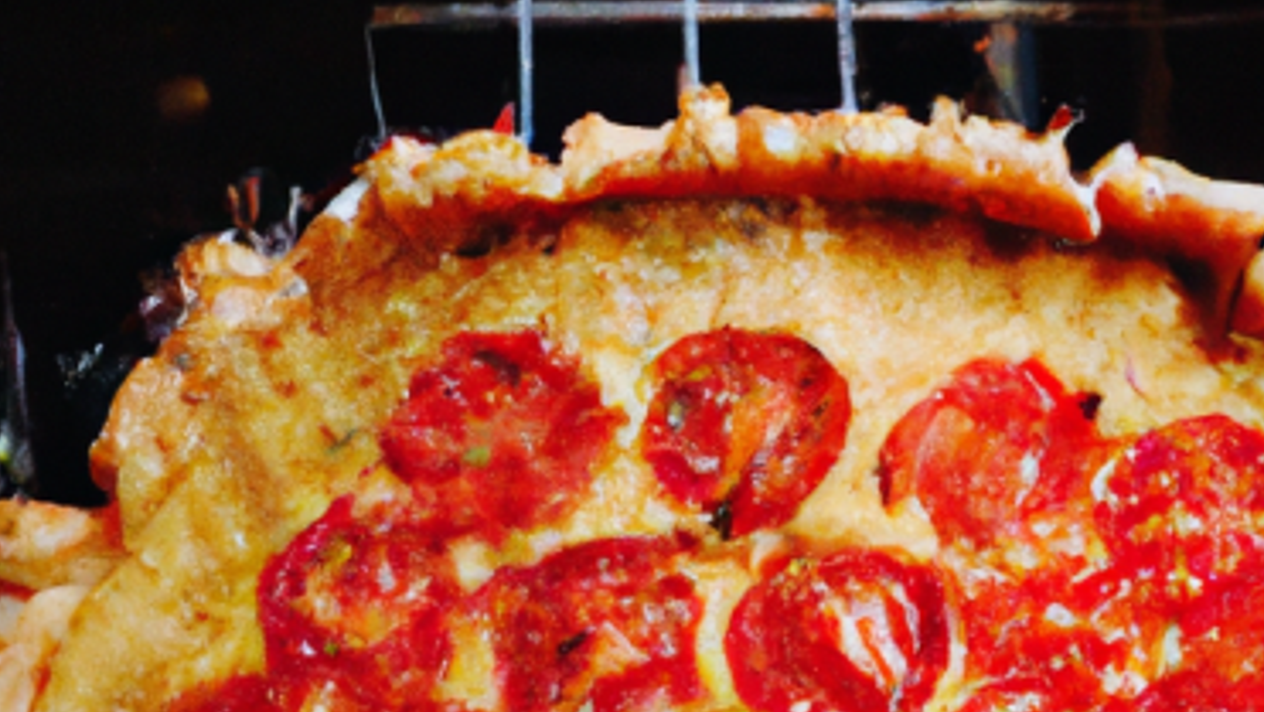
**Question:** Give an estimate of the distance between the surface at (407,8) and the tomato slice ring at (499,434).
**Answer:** From the surface at (407,8) to the tomato slice ring at (499,434) it is 8.0cm.

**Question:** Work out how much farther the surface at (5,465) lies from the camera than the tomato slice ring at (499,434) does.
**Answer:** Measured from the camera, the surface at (5,465) sits behind the tomato slice ring at (499,434) by 4.7cm.

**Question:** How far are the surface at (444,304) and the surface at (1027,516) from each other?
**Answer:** The Euclidean distance from the surface at (444,304) to the surface at (1027,516) measures 8.1cm.

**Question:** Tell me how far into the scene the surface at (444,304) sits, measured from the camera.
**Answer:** From where the picture was taken, the surface at (444,304) is about 25.8cm away.

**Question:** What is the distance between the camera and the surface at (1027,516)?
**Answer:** The depth of the surface at (1027,516) is 25.9cm.

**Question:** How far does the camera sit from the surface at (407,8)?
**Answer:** Looking through the camera, the surface at (407,8) is about 30.1cm away.

